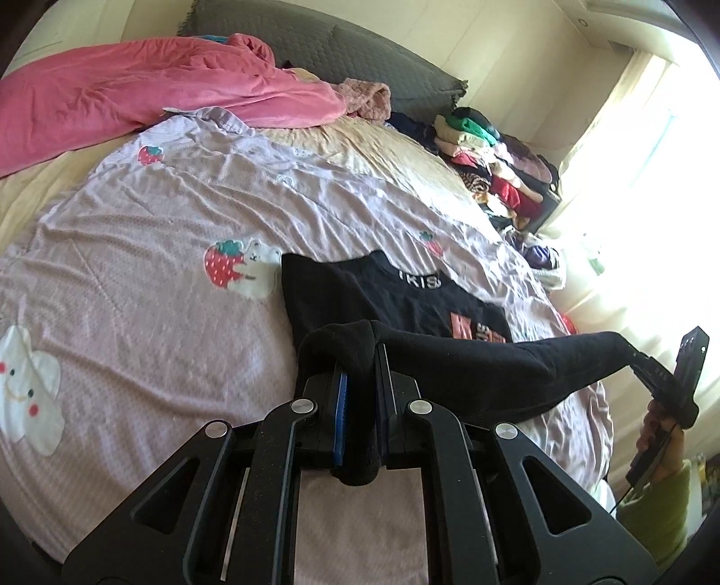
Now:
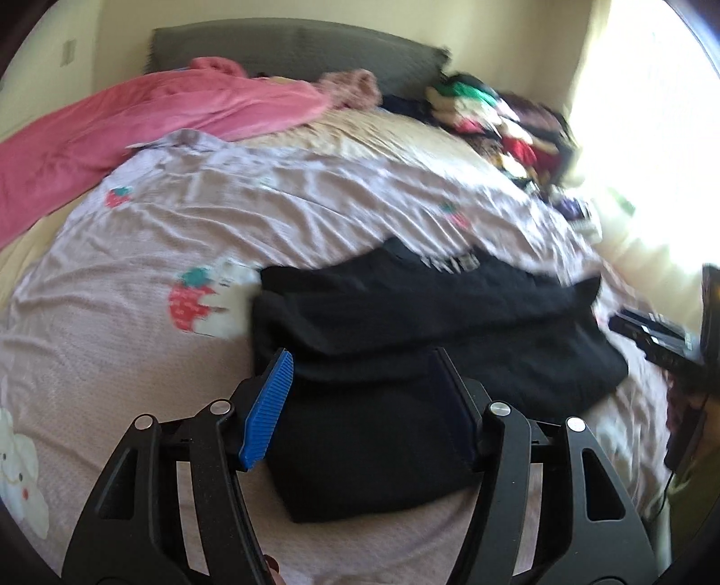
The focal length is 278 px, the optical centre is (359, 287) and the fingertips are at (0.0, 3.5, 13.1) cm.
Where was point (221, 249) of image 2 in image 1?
[250, 230]
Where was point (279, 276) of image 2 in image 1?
[300, 262]
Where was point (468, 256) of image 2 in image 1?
[433, 277]
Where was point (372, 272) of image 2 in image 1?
[361, 273]
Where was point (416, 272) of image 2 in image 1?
[392, 281]
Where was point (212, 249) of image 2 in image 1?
[242, 227]
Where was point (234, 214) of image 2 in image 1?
[260, 203]
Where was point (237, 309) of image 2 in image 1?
[262, 279]
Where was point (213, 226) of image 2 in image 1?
[243, 209]
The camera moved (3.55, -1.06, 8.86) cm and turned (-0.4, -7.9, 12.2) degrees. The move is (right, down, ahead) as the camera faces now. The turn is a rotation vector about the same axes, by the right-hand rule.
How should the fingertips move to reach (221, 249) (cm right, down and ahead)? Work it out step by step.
Match in image 1: (250, 230)
Lens distortion: small
Without the rotation = (250, 230) rotated by (0.4, 7.9, -12.2) degrees = (283, 250)
Shift in x = 283 - 221 = 62 px
Pixels from centre = 283 - 359 = -76 px
Depth = (focal length * move right - pixels from centre * move ahead) / shift = (278 * 3.55 - (-76) * 8.86) / 62 = (986.9 - (-673.36)) / 62 = 1660.26 / 62 = 26.8 cm
Right of the camera ~ -14.7 cm
Down from the camera ~ -4.1 cm
Offset = (right, down, depth) - fingertips = (-14.7, -4.1, 26.8) - (0.0, 3.5, 13.1) = (-14.7, -7.6, 13.7) cm
Between the fingers? no
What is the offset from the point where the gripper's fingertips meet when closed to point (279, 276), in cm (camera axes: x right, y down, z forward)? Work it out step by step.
Match in image 1: (300, 262)
Lens distortion: small
Without the rotation = (300, 262) rotated by (0.4, 7.9, -12.2) degrees = (335, 269)
Shift in x = 335 - 279 = 56 px
Pixels from centre = 335 - 359 = -24 px
Depth = (focal length * move right - pixels from centre * move ahead) / shift = (278 * 3.55 - (-24) * 8.86) / 56 = (986.9 - (-212.64)) / 56 = 1199.54 / 56 = 21.4 cm
Right of the camera ~ -6.3 cm
Down from the camera ~ -0.9 cm
Offset = (right, down, depth) - fingertips = (-6.3, -0.9, 21.4) - (0.0, 3.5, 13.1) = (-6.3, -4.4, 8.3) cm
Between the fingers? no
